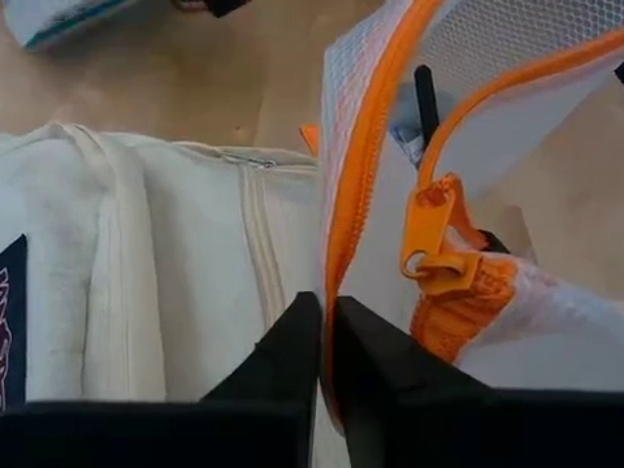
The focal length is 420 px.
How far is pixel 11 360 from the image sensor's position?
0.146 meters

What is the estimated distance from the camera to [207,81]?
399 mm

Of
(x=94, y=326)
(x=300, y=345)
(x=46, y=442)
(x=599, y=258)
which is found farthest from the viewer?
(x=599, y=258)

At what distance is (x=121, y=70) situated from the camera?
1.297 feet

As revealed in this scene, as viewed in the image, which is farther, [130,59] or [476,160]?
[130,59]

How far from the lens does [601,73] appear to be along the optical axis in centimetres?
15.0

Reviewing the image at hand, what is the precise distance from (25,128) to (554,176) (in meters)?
0.453

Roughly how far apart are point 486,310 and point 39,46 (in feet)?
1.574

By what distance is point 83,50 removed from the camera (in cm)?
40.9

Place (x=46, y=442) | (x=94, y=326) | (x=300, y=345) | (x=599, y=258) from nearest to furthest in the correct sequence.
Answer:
(x=46, y=442) → (x=300, y=345) → (x=94, y=326) → (x=599, y=258)

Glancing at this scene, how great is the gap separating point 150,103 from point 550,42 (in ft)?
1.058

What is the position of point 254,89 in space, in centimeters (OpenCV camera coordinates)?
(-5.6, -13.9, 40.0)

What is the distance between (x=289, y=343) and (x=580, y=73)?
14.1 cm

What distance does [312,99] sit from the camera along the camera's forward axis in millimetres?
401

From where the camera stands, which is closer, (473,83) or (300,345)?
(300,345)

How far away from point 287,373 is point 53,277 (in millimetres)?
133

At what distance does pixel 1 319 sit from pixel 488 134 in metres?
0.196

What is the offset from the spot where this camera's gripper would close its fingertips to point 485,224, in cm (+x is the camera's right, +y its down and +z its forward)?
(13.2, -2.7, 22.5)

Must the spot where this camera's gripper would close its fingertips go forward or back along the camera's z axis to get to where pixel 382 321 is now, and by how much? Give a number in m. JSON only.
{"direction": "back", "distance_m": 0.025}

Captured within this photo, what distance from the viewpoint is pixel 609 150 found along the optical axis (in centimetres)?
41.2

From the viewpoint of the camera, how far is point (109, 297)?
15.3 centimetres

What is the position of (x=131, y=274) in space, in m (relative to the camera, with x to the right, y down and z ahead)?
(-0.070, 0.016, 0.159)

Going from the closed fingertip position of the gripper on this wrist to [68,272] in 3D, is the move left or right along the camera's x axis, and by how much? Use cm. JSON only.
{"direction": "left", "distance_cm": 9.6}

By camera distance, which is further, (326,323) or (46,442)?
(326,323)

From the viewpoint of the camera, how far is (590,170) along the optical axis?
0.390m

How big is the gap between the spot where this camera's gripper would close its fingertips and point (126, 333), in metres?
0.079

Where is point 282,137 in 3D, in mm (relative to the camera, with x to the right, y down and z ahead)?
(-26, -83, 363)
